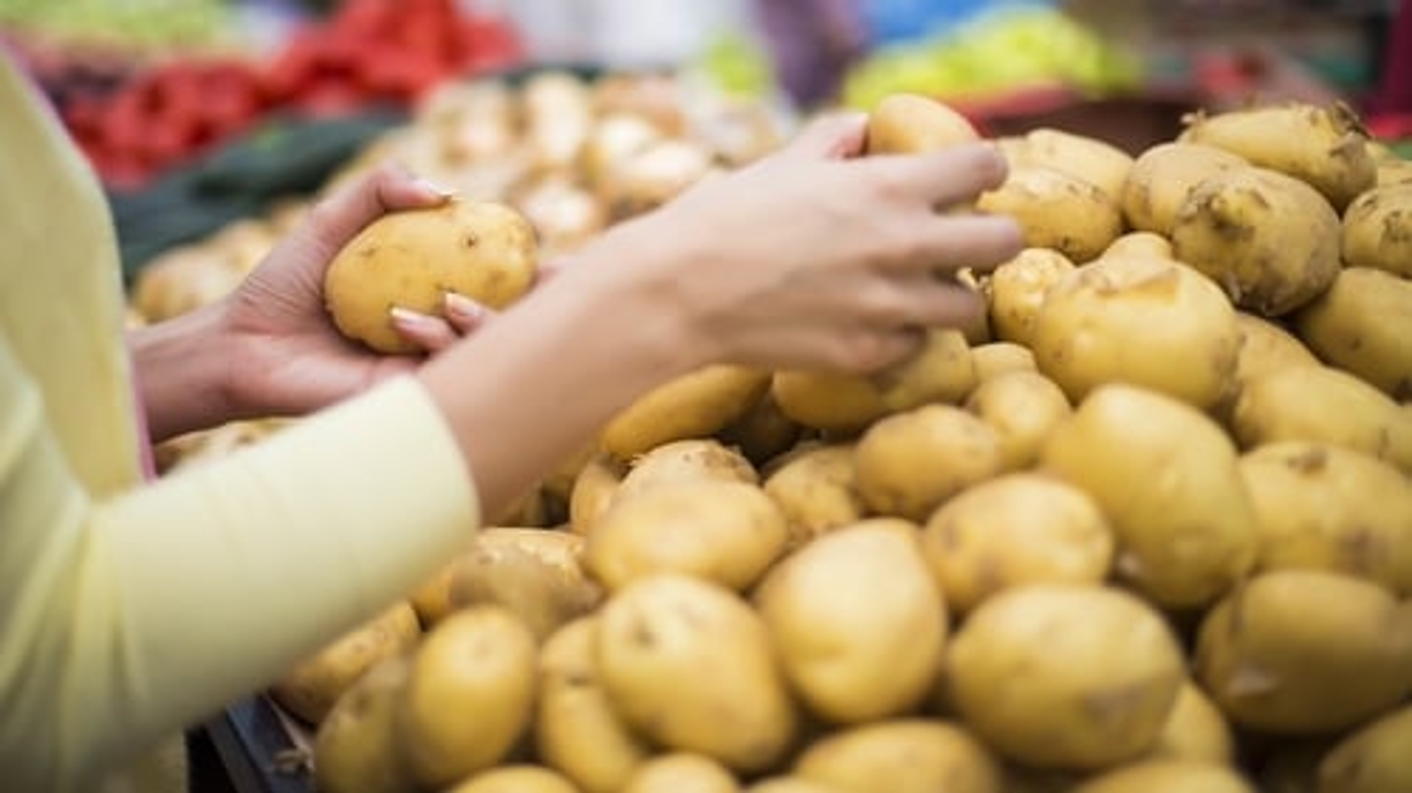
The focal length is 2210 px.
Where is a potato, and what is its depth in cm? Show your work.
Location: (1066, 675)
Opposite edges: (947, 667), (1181, 684)
Span in the image = √((1181 - 947)² + (684 - 667)²) = 235 px
Physical span ≈ 8.5 cm
Distance = focal length · physical span / span in the image = 2210 · 8.5 / 235 = 79.9 cm
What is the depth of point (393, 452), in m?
0.823
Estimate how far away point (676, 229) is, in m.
0.852
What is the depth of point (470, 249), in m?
1.040
